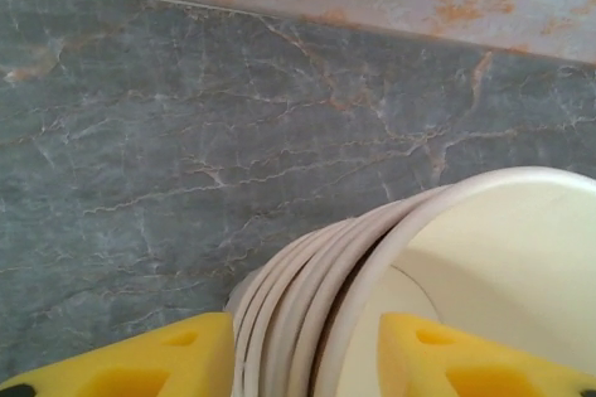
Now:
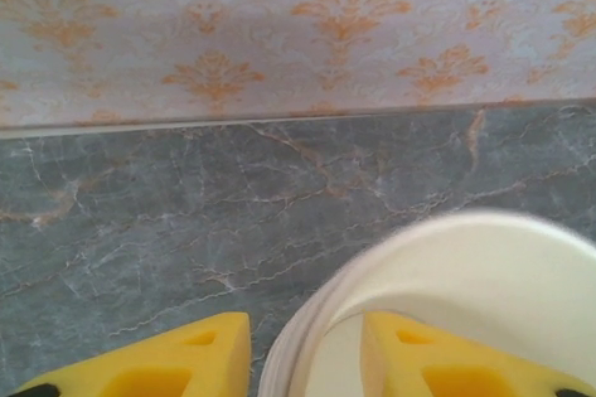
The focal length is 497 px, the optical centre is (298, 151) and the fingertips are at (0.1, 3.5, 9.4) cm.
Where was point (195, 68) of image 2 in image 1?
out of view
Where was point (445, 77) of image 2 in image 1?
[469, 9]
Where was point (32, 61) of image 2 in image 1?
out of view
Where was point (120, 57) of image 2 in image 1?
out of view
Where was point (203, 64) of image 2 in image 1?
out of view
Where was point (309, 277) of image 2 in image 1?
[301, 186]
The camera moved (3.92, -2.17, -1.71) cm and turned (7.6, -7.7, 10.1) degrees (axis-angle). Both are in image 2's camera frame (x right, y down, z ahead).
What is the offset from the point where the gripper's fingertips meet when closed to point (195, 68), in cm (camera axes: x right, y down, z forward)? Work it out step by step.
In image 1: out of view, so can't triangulate
Depth ≈ 28.3 cm
Right of the camera = (x − centre x) × depth / focal length = (195 − 298) × 28.3 / 497 = -5.9 cm
Down from the camera = (y − centre y) × depth / focal length = (68 − 151) × 28.3 / 497 = -4.7 cm
Offset = (right, down, depth) − fingertips = (-5.9, -4.7, 28.3) − (0.1, 3.5, 9.4) = (-6.0, -8.2, 18.9) cm
Between the fingers? no
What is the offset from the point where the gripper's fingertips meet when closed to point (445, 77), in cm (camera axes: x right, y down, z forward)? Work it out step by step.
In image 1: (469, 9)
Lens distortion: small
With the camera's turn undone = (469, 9) rotated by (-7.6, 7.7, -10.1) degrees = (517, 38)
Shift in x = 517 − 445 = 72 px
Pixels from centre = 517 − 298 = 219 px
Depth = (focal length × move right − pixels from centre × move ahead) / shift = (497 × 3.92 − 219 × (-1.71)) / 72 = (1948.24 − (-374.49)) / 72 = 2322.73 / 72 = 32.3 cm
Right of the camera = (x − centre x) × depth / focal length = (445 − 298) × 32.3 / 497 = 9.6 cm
Down from the camera = (y − centre y) × depth / focal length = (77 − 151) × 32.3 / 497 = -4.8 cm
Offset = (right, down, depth) − fingertips = (9.6, -4.8, 32.3) − (0.1, 3.5, 9.4) = (9.5, -8.3, 22.9) cm
Between the fingers? no
